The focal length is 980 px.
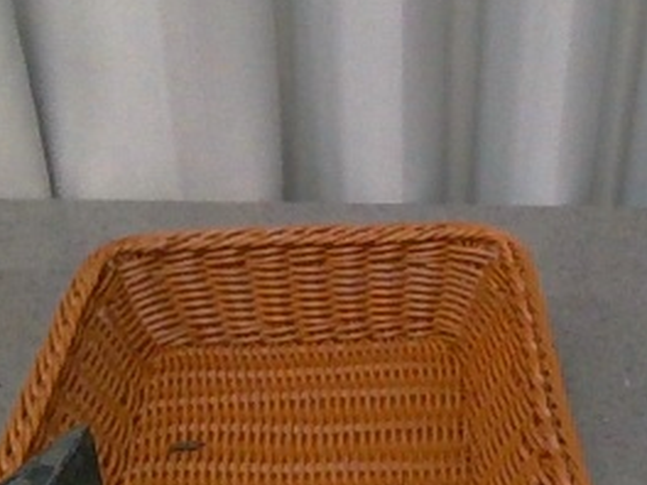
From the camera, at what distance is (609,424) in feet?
1.610

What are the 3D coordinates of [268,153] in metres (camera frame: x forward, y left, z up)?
(0.712, 0.039, 0.065)

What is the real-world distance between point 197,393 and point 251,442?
0.051 meters

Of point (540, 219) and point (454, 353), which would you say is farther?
point (540, 219)

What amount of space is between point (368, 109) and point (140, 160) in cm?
16.8

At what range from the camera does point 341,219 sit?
70.3 centimetres

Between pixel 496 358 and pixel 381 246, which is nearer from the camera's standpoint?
pixel 496 358

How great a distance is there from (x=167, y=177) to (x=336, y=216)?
12.5cm

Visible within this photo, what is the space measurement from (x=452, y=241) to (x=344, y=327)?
0.254 ft

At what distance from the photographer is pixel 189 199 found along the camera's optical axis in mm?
725

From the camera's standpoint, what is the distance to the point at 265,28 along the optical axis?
2.168 ft

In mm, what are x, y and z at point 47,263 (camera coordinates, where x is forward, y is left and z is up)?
(659, 180, -14)

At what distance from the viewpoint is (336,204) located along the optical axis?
0.722 metres

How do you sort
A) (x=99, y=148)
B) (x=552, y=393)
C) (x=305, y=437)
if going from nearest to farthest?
(x=552, y=393) < (x=305, y=437) < (x=99, y=148)

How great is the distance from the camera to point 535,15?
64.3 cm

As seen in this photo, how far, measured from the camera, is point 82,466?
0.326ft

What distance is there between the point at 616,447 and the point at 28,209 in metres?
0.452

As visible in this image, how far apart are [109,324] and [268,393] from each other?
0.091 m

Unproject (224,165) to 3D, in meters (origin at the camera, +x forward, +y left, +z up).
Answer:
(0.710, 0.070, 0.056)

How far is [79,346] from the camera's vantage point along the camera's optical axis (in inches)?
19.18

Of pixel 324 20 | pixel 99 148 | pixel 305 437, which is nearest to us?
pixel 305 437

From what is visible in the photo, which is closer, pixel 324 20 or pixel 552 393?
pixel 552 393

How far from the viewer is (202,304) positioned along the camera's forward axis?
55.2 centimetres
